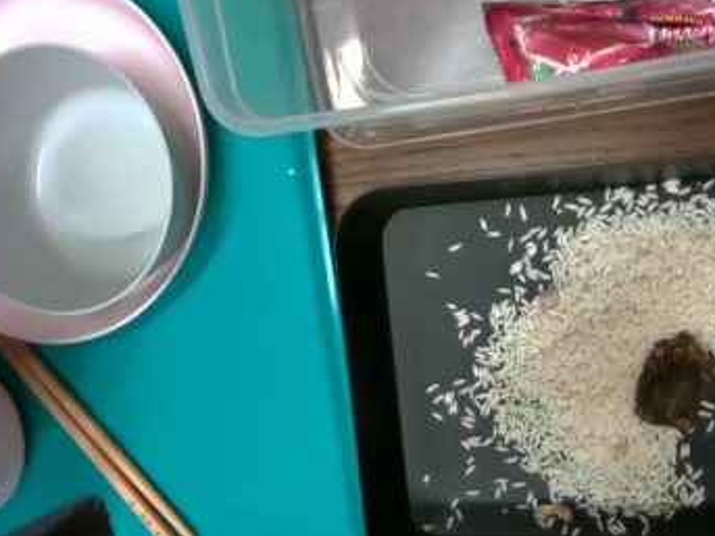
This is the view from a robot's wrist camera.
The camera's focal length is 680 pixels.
Q: Camera distance of the spot at pixel [409, 280]? I need it in centimetres.
A: 32.8
Q: camera distance: the spot at pixel [374, 140] less than the spot at pixel [74, 257]? Yes or no?
A: yes
Q: How far is the spot at pixel [374, 140] located from the spot at pixel [409, 280]? I need it in centimetres.
A: 6.8
Q: The spot at pixel [397, 178] is how far from the spot at pixel [284, 495]? I need it in centimetres.
A: 17.6
